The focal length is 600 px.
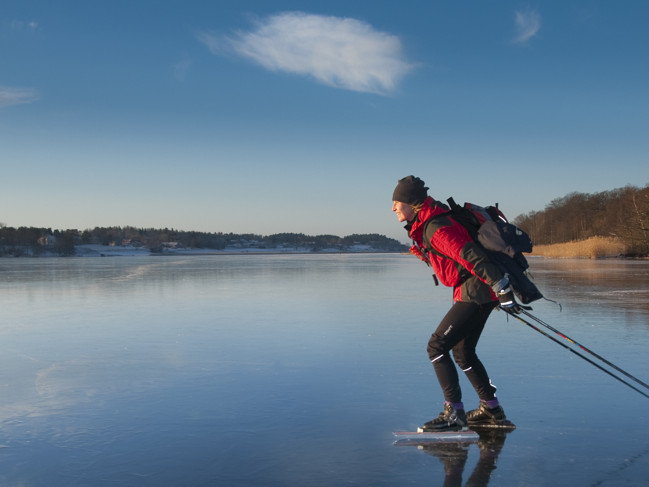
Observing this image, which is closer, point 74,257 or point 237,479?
point 237,479

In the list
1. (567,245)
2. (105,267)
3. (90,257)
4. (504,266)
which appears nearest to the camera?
(504,266)

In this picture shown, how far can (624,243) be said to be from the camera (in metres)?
42.9

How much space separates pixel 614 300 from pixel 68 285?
12.8 metres

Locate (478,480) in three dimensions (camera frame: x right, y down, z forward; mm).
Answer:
(698, 1071, 2664)

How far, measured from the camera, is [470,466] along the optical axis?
2.86m

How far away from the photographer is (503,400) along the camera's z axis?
12.9ft

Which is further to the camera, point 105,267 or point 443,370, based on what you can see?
point 105,267

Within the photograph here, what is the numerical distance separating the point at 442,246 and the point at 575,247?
4676 centimetres

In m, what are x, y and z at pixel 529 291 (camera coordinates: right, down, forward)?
(1.12, 0.26, 3.19)

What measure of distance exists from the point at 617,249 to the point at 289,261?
24.0 meters

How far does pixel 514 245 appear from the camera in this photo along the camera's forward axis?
3118 mm

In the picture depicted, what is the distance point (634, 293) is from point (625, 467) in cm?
968

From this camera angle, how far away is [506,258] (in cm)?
326

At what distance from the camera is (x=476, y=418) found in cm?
351

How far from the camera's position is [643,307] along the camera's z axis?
883 cm

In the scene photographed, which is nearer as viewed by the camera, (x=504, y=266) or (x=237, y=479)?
(x=237, y=479)

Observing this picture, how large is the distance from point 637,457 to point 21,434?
3300 mm

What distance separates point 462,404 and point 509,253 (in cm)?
98

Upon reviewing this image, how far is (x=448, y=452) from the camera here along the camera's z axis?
3.08 meters

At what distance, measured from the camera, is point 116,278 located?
19.4 metres

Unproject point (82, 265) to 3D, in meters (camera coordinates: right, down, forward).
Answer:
(-13.62, 1.25, 35.65)

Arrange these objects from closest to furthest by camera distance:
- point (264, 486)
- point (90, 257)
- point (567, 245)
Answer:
point (264, 486), point (567, 245), point (90, 257)
